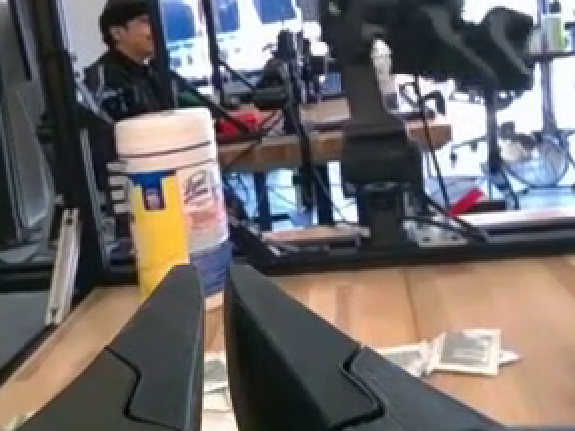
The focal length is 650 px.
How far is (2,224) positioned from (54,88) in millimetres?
3014

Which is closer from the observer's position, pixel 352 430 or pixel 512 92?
pixel 352 430

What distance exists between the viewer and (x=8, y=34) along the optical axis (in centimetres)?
339.3

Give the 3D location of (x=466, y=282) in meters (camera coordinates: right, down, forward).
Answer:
(0.177, 0.067, 0.713)

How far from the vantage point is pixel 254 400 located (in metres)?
0.087

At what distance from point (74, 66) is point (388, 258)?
435 millimetres

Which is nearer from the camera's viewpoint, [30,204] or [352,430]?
[352,430]

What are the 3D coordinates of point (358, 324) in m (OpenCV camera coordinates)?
(0.062, 0.101, 0.638)

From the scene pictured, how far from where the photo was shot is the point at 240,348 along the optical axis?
9.2cm

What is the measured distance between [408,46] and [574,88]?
3.977 meters

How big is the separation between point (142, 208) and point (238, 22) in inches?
133.85

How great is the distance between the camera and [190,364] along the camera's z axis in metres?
0.072

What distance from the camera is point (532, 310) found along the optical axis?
0.635 m

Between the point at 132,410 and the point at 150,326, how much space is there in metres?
0.020

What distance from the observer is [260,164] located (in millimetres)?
1876

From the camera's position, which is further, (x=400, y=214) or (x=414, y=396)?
(x=400, y=214)

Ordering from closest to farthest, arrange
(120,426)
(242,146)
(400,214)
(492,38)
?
(120,426) → (492,38) → (400,214) → (242,146)

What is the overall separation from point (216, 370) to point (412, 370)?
6.24 inches

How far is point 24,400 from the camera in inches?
21.42

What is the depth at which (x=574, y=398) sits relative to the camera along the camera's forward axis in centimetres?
49.1

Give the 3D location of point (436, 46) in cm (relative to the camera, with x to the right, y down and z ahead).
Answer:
(11.1, -13.0, 52.5)

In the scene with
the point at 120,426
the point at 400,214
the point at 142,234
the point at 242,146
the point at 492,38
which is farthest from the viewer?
the point at 242,146

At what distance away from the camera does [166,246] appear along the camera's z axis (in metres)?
0.674
